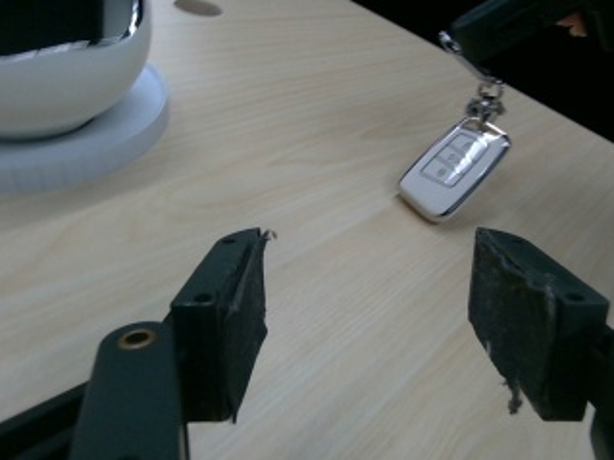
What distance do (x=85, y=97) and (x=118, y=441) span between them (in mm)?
193

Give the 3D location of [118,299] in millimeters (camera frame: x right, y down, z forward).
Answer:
(-80, 30, 183)

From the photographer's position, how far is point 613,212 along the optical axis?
32.4cm

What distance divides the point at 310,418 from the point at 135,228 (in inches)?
4.92

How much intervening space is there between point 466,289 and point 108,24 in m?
0.24

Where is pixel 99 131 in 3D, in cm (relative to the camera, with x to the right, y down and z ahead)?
(-11.5, -5.5, 23.9)

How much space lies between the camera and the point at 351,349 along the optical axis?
0.19 meters

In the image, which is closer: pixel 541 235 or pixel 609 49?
pixel 609 49

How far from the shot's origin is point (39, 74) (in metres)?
0.18

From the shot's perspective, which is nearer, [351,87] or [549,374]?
[549,374]

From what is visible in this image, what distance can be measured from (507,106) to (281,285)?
1.188ft

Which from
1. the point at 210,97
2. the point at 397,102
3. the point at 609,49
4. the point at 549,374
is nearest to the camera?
the point at 549,374

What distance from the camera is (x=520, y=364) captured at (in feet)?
0.25

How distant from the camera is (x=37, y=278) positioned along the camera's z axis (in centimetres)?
18.3

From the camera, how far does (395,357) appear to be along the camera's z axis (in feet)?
0.62

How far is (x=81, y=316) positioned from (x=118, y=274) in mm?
24

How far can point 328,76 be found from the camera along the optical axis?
395mm

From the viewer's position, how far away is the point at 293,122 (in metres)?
0.32

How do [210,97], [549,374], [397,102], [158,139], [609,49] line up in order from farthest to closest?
[397,102] → [210,97] → [158,139] → [609,49] → [549,374]

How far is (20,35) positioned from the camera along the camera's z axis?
20.9 cm

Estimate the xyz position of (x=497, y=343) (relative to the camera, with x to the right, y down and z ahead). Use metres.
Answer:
(0.041, 0.024, 0.087)
